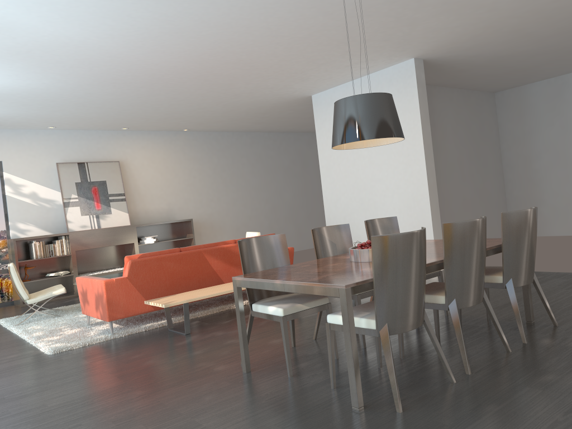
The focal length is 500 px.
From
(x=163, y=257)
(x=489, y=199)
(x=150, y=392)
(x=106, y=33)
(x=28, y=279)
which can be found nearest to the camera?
(x=150, y=392)

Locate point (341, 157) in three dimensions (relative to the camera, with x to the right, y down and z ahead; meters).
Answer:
(0.95, -0.92, 8.56)

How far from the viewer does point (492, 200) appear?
34.1ft

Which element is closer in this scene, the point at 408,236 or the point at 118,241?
the point at 408,236

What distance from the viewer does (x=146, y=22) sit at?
4.89 m

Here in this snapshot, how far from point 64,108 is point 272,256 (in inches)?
216

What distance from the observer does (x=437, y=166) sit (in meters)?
9.22

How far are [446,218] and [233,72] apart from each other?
4.88 metres

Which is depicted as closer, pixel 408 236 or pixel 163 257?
pixel 408 236

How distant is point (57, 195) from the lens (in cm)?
944

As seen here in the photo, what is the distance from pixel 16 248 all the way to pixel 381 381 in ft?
24.0

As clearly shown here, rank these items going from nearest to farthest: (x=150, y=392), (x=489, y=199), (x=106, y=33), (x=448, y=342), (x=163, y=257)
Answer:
1. (x=150, y=392)
2. (x=448, y=342)
3. (x=106, y=33)
4. (x=163, y=257)
5. (x=489, y=199)

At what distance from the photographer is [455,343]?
3.79 meters

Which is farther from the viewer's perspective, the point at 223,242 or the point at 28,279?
the point at 28,279

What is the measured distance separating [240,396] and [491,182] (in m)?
8.73

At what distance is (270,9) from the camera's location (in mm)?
4899

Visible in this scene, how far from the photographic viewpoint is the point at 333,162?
8.72m

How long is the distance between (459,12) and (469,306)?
146 inches

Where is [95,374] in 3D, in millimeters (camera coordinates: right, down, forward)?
(-1553, 1338, 4032)

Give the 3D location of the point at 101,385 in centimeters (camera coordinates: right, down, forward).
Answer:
(-139, 132, 373)

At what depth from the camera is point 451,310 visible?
3262 mm

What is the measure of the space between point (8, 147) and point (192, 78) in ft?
13.9

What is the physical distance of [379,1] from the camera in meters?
5.01
